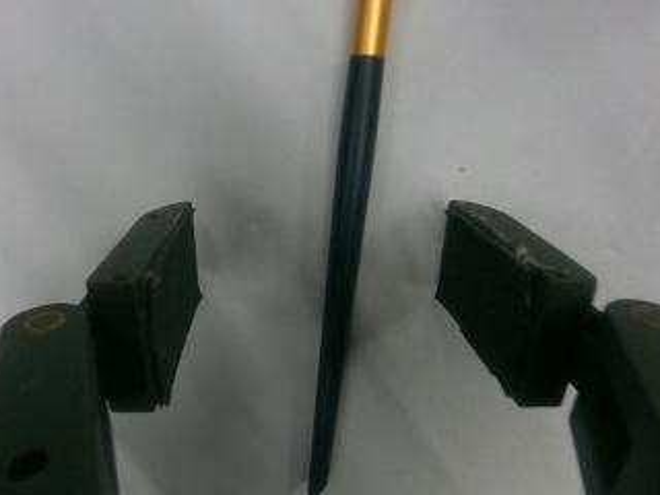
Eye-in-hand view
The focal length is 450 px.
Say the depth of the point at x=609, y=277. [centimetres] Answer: 10.9 centimetres.
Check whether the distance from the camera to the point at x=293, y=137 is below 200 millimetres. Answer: Yep.
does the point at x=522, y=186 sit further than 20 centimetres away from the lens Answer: Nope.
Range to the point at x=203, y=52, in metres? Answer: 0.093 metres.
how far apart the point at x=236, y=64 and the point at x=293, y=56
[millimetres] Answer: 12 millimetres.
